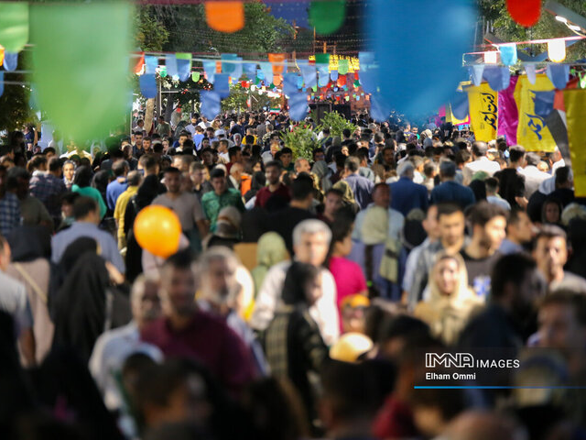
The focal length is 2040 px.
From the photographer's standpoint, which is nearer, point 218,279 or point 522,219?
point 218,279

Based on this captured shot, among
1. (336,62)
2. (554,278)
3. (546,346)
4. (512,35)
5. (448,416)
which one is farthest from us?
(512,35)

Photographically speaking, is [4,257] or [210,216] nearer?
[4,257]

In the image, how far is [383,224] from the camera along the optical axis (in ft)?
55.4

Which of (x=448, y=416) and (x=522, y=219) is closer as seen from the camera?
(x=448, y=416)

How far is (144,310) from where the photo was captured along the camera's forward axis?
10.5 meters

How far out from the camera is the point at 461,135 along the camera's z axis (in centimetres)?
5700

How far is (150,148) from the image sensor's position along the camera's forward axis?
36.4m

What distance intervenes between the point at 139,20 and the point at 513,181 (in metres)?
29.8

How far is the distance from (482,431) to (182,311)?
12.9 feet

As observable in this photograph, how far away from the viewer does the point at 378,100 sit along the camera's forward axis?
36.5m

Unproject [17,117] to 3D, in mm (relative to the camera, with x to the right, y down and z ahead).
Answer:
(-4946, -1835, 36655)

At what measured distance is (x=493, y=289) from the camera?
37.5 feet

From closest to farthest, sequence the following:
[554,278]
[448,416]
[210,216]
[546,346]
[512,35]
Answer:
[448,416] < [546,346] < [554,278] < [210,216] < [512,35]

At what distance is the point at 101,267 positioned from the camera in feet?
45.0

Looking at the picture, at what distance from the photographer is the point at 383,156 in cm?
2888

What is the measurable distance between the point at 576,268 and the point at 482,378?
189 inches

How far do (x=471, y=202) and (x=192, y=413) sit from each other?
1228 centimetres

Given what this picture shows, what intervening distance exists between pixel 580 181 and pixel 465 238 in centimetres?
376

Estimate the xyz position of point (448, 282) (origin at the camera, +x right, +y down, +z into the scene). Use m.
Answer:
(0.89, 0.36, 11.72)

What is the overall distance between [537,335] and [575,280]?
229 centimetres

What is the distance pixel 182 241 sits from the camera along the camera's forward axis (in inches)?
624

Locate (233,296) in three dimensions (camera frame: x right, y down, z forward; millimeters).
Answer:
(-330, 428, 11412)
